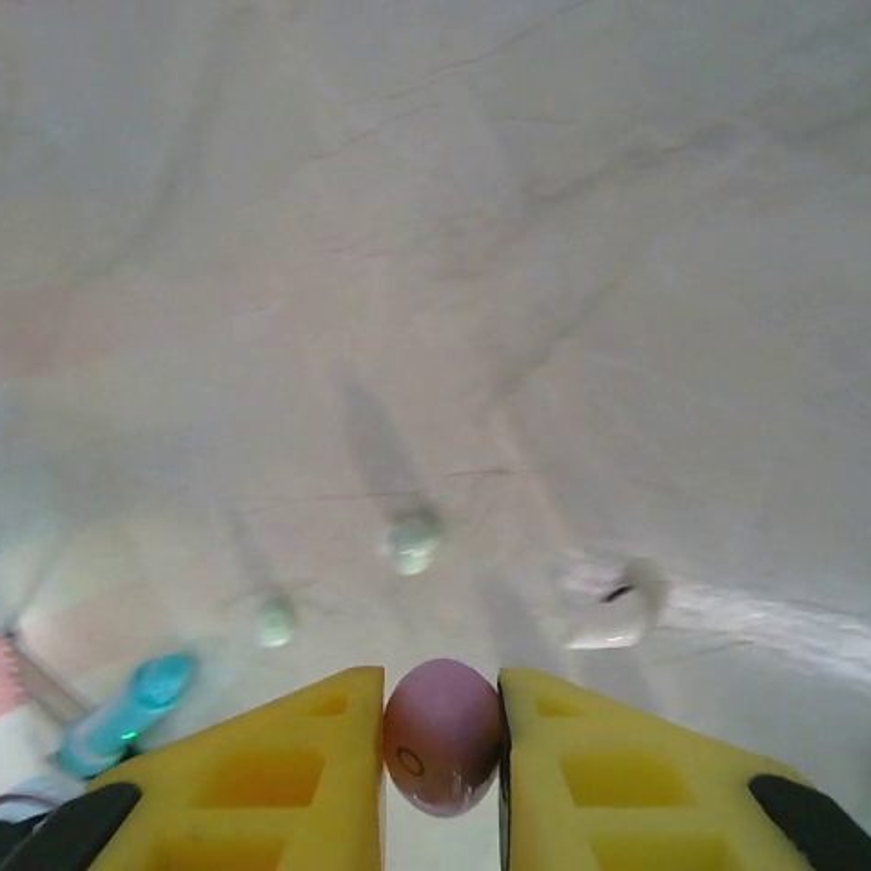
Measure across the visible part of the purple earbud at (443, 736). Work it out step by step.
Actual size ≈ 1.9 cm
Edge pixels: (443, 659), (443, 817)
Apparent size = 817 − 659 = 158 px
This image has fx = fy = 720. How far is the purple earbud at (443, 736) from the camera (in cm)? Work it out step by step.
Distance = focal length × actual size ÷ apparent size = 720 × 1.9 ÷ 158 = 8.7 cm
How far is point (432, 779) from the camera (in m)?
0.08
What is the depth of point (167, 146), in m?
0.30
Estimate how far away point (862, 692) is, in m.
0.17
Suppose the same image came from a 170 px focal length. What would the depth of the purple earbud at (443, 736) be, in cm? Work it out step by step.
Distance = focal length × actual size ÷ apparent size = 170 × 1.9 ÷ 158 = 2.0 cm
